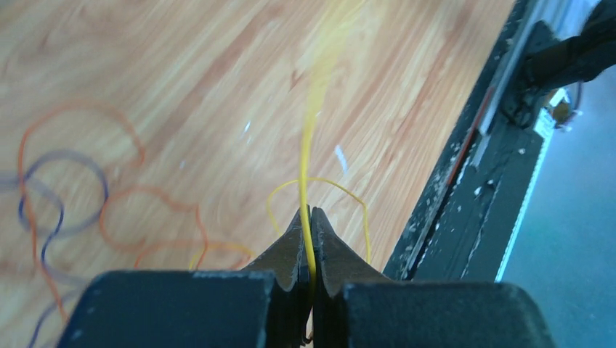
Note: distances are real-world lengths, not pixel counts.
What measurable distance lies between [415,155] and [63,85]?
0.357 metres

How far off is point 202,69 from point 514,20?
1.625 ft

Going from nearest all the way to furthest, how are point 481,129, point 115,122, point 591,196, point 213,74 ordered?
1. point 115,122
2. point 213,74
3. point 481,129
4. point 591,196

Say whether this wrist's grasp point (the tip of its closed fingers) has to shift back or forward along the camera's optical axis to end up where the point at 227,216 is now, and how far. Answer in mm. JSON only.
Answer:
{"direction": "forward", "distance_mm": 142}

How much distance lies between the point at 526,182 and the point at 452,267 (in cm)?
18.8

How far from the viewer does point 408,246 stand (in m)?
0.370

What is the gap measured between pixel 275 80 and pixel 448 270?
0.302m

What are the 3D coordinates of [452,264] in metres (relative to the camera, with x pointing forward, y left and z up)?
(0.386, -0.171, -0.109)

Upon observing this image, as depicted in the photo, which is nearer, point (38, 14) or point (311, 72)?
point (38, 14)

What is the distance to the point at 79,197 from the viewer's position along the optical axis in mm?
247

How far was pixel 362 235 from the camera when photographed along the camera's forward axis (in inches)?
13.62

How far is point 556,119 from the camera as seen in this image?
50.3 cm

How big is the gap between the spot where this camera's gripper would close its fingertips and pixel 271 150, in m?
0.175

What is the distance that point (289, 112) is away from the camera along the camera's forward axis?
1.070 ft

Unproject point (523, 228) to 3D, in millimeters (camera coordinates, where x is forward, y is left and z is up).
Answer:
(442, -298, -74)

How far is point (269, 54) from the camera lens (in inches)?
12.75

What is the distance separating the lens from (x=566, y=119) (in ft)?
1.674

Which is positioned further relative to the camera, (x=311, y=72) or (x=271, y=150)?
(x=311, y=72)

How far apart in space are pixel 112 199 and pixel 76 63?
4.58 inches

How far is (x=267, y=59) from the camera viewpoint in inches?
12.70

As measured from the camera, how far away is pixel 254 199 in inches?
11.91

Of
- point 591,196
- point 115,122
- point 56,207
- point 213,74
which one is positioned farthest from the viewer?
point 591,196

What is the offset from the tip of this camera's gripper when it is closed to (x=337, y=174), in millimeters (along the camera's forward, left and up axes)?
(191, -27, 20)

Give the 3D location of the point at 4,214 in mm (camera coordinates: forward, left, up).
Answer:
(228, 227, -28)

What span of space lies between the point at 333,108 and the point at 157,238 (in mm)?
217

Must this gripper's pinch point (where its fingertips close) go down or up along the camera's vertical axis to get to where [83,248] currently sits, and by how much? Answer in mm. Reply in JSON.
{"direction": "down", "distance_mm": 39}

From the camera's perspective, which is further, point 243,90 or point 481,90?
point 481,90
